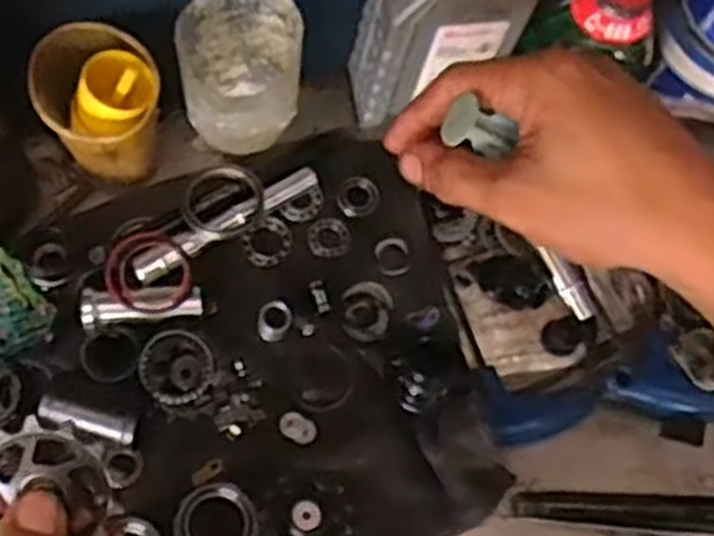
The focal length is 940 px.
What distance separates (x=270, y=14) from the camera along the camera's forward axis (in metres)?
0.551

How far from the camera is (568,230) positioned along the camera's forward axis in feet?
1.218

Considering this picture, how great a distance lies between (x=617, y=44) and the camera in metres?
0.538

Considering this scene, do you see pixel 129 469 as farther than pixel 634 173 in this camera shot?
Yes

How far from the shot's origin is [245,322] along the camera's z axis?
0.557 m

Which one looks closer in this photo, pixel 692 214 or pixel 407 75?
pixel 692 214

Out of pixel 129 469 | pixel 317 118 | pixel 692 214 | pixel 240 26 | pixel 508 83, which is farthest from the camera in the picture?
pixel 317 118

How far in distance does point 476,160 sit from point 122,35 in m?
0.239

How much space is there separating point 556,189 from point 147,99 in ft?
0.826

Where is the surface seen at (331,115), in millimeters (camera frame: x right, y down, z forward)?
(-17, -103, 633)

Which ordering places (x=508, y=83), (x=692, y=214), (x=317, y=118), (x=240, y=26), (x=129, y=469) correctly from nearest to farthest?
(x=692, y=214) → (x=508, y=83) → (x=129, y=469) → (x=240, y=26) → (x=317, y=118)

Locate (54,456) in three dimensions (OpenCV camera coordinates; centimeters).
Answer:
(-9.9, 6.2, 30.1)

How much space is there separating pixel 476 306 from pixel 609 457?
0.382 feet

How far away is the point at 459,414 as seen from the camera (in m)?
0.534

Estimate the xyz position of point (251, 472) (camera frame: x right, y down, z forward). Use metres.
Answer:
(-0.059, 0.115, 0.524)

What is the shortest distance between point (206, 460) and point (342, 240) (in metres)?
0.161

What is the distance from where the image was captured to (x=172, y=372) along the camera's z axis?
0.535 m

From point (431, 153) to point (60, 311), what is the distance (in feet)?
0.811

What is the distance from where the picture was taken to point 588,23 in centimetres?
53.6

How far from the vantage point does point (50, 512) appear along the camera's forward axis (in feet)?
0.975

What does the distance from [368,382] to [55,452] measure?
27.6 cm

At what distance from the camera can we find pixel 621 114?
363 mm
